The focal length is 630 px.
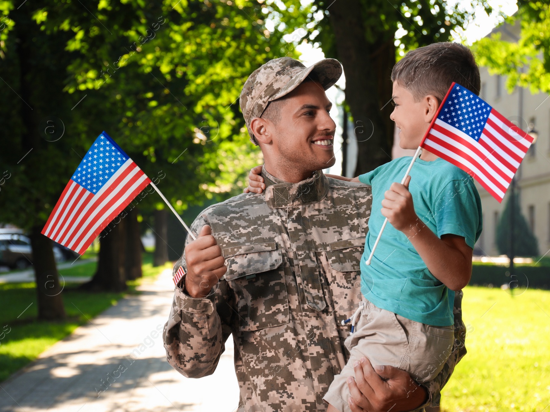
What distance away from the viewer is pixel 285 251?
277 cm

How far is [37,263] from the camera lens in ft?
46.8

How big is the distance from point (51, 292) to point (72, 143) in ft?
12.3

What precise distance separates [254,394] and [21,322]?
13.6 m

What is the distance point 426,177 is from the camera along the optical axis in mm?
2342

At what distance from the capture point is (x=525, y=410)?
716 cm

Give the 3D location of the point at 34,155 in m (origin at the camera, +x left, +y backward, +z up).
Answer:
(5.11, -13.47, 1.07)

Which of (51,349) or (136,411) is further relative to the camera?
(51,349)

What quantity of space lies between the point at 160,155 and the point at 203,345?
1859cm

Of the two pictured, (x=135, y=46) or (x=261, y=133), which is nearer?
(x=261, y=133)

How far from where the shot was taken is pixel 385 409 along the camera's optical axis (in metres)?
2.24

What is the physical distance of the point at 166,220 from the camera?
39123 mm

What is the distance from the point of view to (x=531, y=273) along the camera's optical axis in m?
22.5

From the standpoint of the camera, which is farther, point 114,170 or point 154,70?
point 154,70

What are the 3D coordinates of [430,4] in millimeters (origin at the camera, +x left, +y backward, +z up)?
(-1811, -7324, 2350)

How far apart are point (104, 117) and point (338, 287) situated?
14908 millimetres

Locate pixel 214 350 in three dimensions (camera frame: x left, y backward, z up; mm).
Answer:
(252, -2644, -602)

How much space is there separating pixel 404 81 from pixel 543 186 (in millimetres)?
34229

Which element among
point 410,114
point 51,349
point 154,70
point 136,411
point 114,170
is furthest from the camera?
point 154,70

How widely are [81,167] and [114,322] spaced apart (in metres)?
13.3

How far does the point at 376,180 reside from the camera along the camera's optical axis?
110 inches

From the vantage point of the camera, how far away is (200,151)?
2067 cm

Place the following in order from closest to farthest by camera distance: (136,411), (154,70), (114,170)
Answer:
(114,170), (136,411), (154,70)
